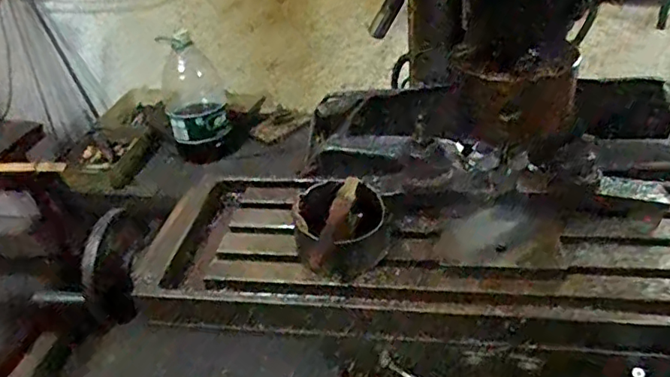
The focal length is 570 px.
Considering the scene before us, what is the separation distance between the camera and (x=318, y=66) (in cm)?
195.4

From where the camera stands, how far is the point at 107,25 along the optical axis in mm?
1998

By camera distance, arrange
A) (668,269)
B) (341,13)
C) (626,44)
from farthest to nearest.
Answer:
(341,13) > (626,44) > (668,269)

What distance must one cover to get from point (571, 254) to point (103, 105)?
1.95 metres

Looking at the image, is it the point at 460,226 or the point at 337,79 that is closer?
the point at 460,226

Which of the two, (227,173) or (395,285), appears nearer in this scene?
(395,285)

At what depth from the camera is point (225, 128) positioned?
166.8cm

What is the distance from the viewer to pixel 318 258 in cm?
62.0

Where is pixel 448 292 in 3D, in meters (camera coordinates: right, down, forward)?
(0.122, 0.111, 0.605)

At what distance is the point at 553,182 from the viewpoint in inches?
25.76

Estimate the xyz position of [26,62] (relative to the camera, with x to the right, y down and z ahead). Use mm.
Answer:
(-1088, -444, 2000)

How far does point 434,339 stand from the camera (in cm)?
60.9

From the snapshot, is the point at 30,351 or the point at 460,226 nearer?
the point at 460,226

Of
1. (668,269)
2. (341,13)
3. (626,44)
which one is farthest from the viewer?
(341,13)

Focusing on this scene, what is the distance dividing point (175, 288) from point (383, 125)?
0.48m

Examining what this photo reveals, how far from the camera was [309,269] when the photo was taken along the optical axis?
0.63 metres

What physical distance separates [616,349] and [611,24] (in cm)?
113.6

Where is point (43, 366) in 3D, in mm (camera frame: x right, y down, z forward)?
(-819, 500, 1594)

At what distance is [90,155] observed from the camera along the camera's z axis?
5.450ft

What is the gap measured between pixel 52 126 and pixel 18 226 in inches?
16.94

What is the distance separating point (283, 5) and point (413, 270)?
138.7 centimetres

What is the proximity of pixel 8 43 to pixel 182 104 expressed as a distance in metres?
0.76

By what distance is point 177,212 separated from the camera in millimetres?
767
